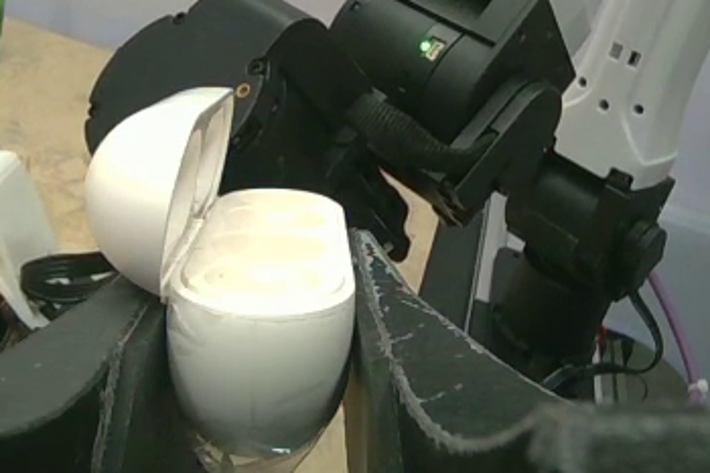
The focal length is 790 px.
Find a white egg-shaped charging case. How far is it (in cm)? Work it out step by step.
Position in the image: (250, 266)
Opposite edges: (157, 104), (322, 427)
Span in pixels = sqrt((322 - 157)**2 + (427 - 104)**2) = 363 px
Actual span ~ 5.1 cm
Distance = focal length * actual span / span in pixels = 790 * 5.1 / 363 = 11.1 cm
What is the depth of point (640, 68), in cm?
41.8
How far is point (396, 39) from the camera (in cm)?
27.2
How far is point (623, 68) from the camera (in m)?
0.421
